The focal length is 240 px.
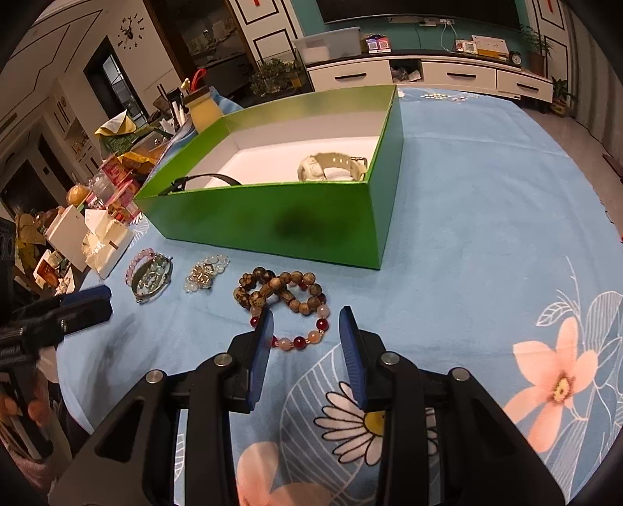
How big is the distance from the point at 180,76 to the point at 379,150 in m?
2.881

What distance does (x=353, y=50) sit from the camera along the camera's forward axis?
4.035ft

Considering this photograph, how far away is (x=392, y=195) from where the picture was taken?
18.3 cm

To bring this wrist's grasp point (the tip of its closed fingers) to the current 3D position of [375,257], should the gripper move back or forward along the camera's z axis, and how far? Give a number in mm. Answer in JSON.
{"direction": "forward", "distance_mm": 22}

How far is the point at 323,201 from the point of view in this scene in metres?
0.128

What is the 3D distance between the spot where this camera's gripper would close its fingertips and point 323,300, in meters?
0.030

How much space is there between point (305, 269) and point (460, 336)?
12.0cm

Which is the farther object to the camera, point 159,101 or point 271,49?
point 271,49

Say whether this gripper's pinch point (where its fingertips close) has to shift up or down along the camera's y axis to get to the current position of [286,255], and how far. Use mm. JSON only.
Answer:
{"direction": "up", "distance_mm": 34}

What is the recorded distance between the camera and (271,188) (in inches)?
5.26

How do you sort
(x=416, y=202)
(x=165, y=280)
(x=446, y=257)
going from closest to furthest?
(x=446, y=257), (x=416, y=202), (x=165, y=280)

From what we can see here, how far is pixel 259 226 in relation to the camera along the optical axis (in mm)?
172

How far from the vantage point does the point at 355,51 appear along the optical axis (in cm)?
123.4

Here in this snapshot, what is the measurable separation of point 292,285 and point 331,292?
3.0 cm

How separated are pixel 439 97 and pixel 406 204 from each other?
0.328m

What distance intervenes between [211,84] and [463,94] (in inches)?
125.51

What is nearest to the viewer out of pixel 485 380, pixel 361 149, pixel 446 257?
pixel 485 380

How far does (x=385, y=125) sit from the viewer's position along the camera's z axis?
14.4cm

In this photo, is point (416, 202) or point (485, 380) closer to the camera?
point (485, 380)

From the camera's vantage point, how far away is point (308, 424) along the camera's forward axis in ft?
0.363

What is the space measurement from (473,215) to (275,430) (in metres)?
0.214

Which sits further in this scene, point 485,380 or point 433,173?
point 433,173

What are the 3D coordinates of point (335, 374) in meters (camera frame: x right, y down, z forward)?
(0.016, 0.070, 0.126)

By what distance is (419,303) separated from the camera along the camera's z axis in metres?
0.138

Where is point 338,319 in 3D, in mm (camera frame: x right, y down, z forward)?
(19, 42, 149)

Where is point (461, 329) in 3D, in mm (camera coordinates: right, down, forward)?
(93, 46, 118)

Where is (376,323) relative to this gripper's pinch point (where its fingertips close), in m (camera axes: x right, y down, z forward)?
(0.041, 0.007, 0.010)
